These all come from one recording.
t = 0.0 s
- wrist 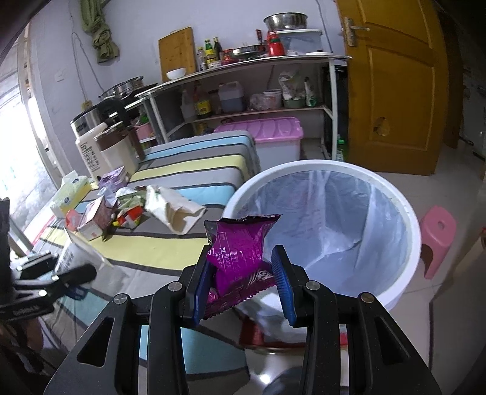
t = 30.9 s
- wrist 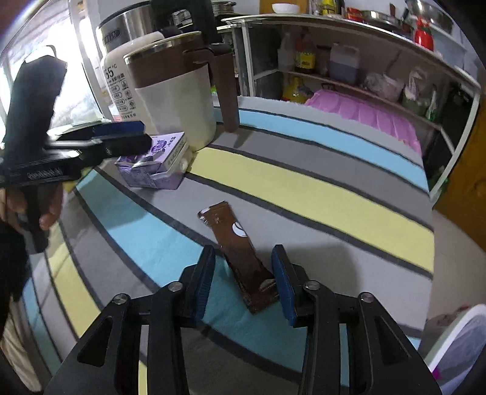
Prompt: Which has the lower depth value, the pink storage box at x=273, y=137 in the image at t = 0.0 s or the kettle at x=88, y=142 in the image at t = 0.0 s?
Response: the kettle

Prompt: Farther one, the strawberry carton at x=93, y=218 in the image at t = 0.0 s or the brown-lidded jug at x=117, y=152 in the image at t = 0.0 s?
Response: the brown-lidded jug

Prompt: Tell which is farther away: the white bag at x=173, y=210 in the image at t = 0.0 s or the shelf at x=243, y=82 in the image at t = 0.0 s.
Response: the shelf

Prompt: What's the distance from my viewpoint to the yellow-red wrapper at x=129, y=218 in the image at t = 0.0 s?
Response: roughly 23.8 centimetres

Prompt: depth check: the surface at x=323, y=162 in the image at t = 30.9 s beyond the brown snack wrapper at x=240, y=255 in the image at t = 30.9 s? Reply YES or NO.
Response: YES

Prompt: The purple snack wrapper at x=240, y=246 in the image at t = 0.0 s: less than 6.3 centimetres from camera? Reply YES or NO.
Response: NO

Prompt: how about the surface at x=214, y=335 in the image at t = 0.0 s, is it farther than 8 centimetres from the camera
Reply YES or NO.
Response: YES

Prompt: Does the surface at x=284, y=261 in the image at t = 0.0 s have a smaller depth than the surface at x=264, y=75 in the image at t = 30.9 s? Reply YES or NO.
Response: YES

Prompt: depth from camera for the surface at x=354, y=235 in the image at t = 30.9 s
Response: roughly 12.4 centimetres

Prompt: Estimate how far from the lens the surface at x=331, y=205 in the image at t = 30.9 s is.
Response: roughly 14.3 centimetres

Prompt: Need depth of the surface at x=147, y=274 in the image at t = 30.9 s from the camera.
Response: roughly 12.5 centimetres

